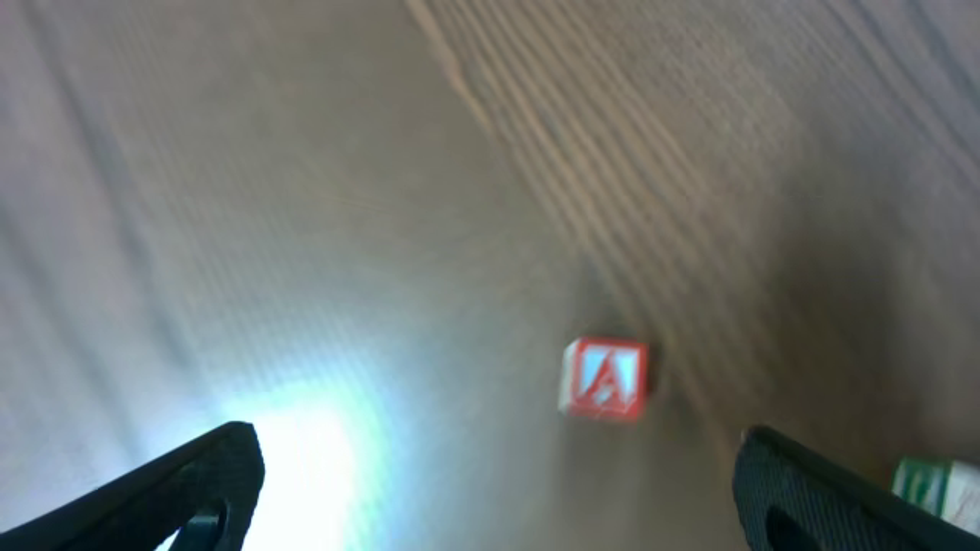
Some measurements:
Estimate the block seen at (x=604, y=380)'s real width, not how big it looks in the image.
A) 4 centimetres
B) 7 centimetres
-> A
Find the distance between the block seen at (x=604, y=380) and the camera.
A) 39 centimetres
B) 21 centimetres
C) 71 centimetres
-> B
